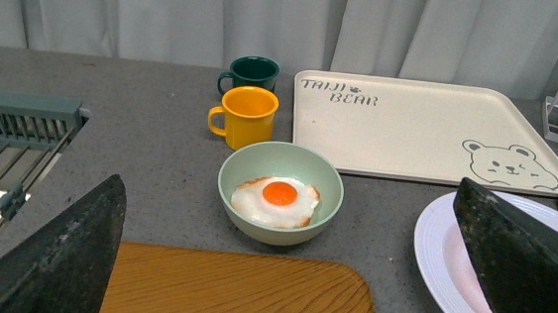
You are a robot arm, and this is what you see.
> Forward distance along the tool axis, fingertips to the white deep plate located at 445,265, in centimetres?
18.1
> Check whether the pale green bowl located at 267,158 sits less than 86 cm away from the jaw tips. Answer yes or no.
Yes.
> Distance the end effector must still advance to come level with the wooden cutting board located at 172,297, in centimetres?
14.9
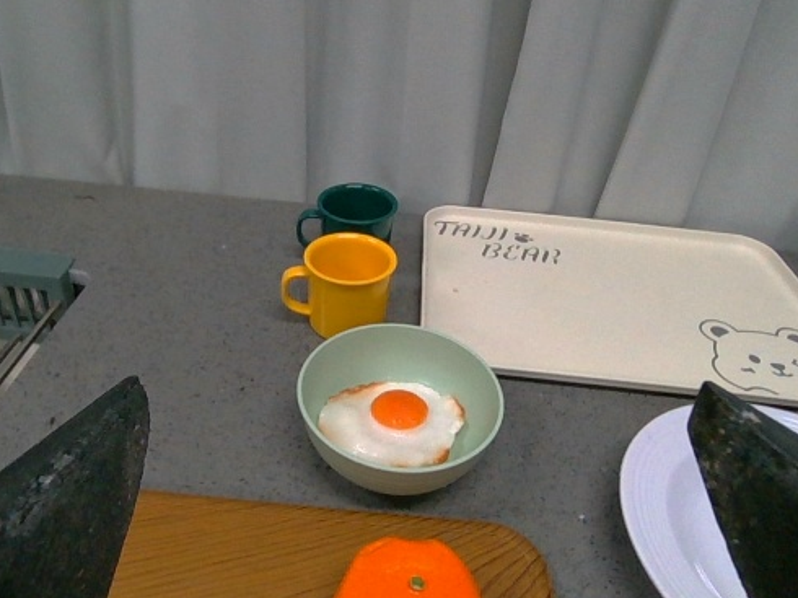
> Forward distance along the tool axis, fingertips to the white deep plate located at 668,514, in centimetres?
19.0
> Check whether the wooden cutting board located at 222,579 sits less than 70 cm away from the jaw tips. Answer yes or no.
Yes.
